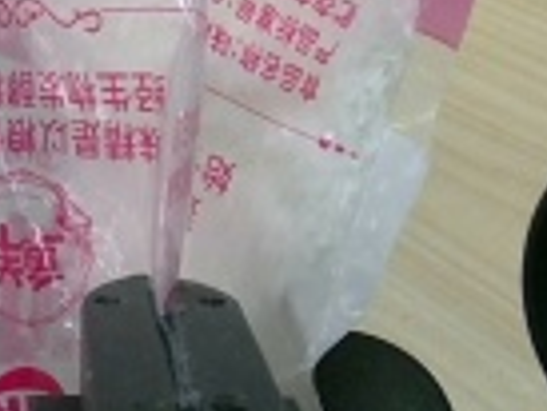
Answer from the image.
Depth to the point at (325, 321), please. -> Around 5.4 inches.
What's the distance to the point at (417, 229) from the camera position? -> It's roughly 10.4 inches from the lens.
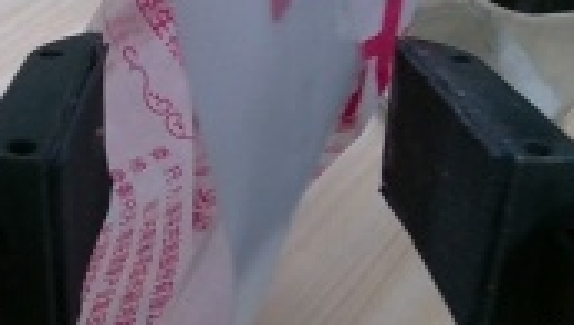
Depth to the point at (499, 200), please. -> Around 3.3 inches.
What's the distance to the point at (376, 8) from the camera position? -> It's roughly 4.0 inches from the lens.
